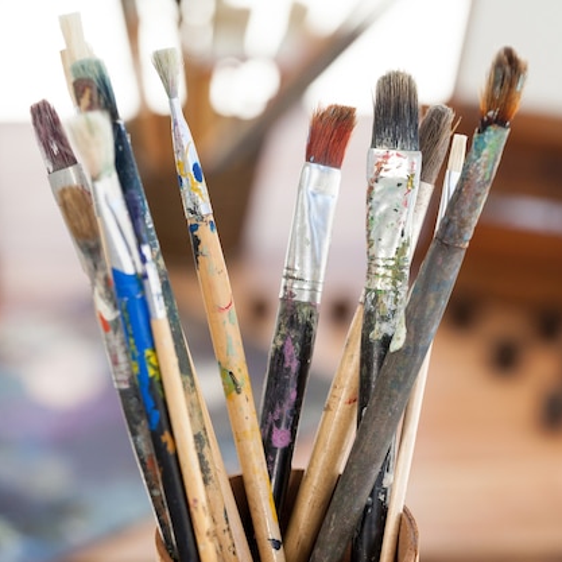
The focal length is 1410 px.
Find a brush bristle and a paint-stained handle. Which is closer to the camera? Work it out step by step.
Brush bristle: pixel (503, 89), depth ≈ 45.5 cm
Paint-stained handle: pixel (287, 390), depth ≈ 51.2 cm
Comparison: 45.5 < 51.2
Answer: brush bristle
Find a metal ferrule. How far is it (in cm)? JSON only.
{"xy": [390, 216], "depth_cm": 47.8}
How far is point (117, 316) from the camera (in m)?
0.458
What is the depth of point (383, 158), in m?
0.473
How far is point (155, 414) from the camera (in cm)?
46.1
